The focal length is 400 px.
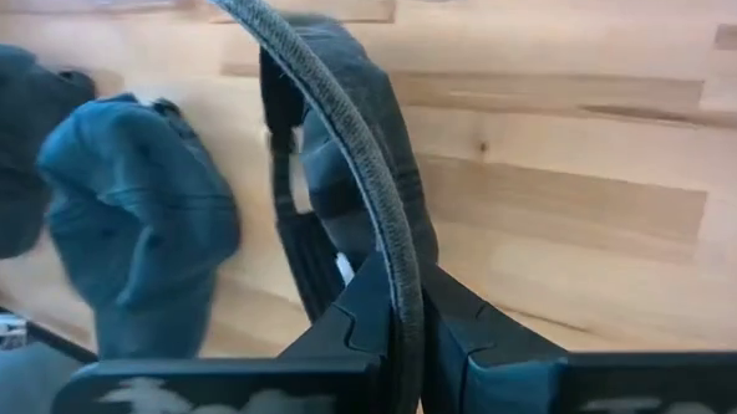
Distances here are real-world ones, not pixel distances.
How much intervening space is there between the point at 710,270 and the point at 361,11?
0.265 meters

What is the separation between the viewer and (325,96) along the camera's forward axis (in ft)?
0.247

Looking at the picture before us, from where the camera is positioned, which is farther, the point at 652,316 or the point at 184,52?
the point at 184,52

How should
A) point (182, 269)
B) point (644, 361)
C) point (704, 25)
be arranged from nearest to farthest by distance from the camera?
point (644, 361)
point (704, 25)
point (182, 269)

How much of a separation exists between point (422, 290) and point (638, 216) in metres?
0.201

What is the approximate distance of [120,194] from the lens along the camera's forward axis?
0.303 m

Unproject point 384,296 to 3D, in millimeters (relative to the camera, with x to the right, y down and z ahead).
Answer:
(3, 17, 78)

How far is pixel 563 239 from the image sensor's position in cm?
24.5

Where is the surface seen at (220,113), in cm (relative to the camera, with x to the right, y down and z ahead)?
(-12.9, -8.2, 35.4)

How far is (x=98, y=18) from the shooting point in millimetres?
410

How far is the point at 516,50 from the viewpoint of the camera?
0.246m

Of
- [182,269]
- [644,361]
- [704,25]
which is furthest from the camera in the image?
[182,269]

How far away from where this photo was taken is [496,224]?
26.2 centimetres

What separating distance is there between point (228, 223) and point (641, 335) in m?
0.301

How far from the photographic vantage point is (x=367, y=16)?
0.287 meters

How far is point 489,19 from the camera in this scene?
0.251 metres

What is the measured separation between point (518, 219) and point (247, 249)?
22.7 centimetres

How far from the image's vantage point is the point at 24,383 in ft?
1.775

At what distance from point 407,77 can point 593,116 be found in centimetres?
11.8

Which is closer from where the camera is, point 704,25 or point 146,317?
point 704,25

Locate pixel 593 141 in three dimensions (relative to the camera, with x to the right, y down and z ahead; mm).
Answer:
(129, -38, 233)

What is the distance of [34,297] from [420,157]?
543mm

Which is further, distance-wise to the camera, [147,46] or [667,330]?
[147,46]
